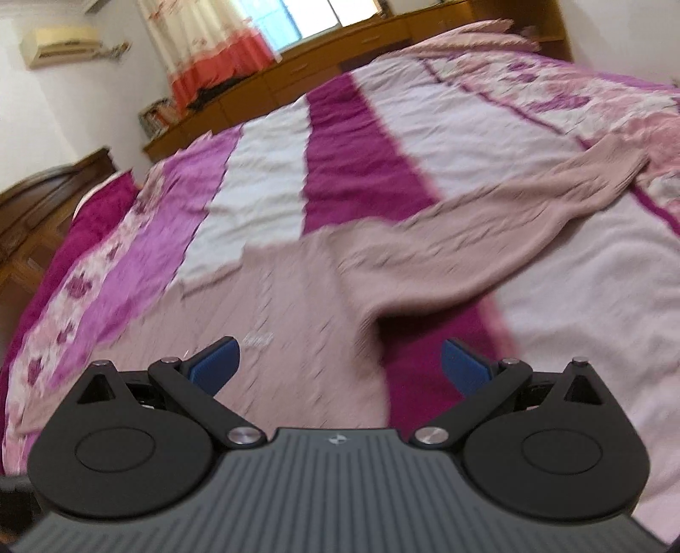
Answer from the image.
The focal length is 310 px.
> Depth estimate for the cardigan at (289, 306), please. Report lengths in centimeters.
31.7
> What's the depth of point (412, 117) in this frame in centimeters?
58.2
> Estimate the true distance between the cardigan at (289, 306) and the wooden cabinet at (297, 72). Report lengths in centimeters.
226.3
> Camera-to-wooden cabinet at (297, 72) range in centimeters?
202.1
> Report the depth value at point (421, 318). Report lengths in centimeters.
23.6
